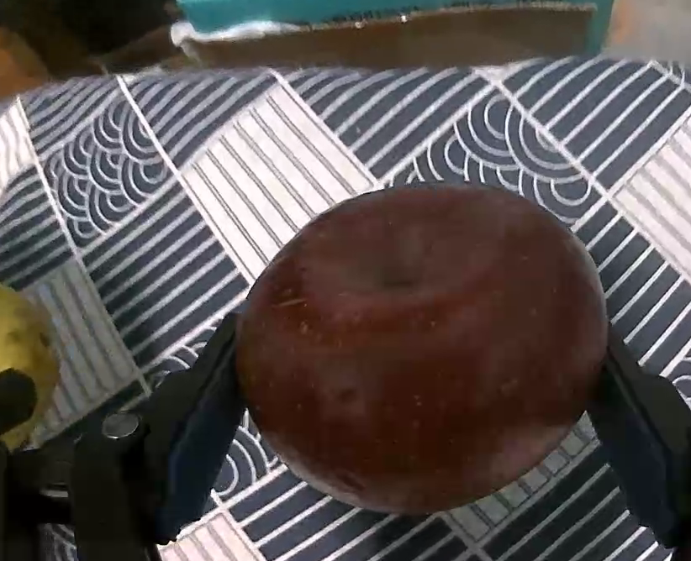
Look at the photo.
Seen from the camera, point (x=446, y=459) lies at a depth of 8.4 centimetres.
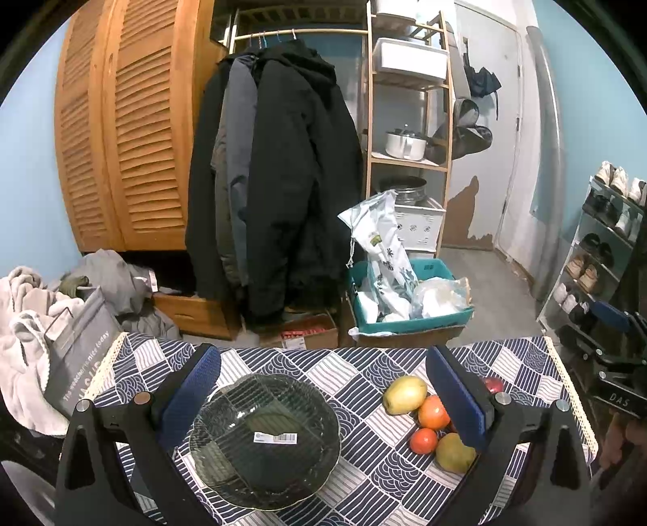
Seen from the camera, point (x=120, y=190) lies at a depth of 60.5 centimetres.
